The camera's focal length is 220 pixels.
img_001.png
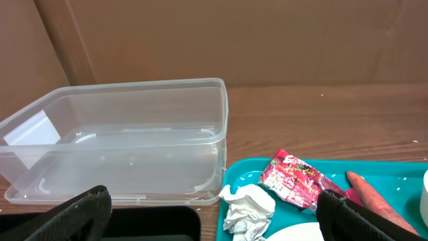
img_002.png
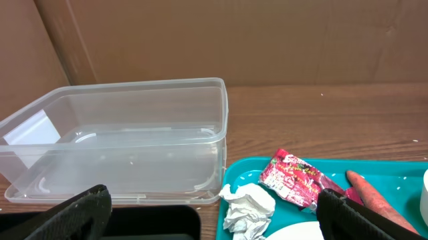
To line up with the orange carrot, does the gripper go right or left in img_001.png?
right

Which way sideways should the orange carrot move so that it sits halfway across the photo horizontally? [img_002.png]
left

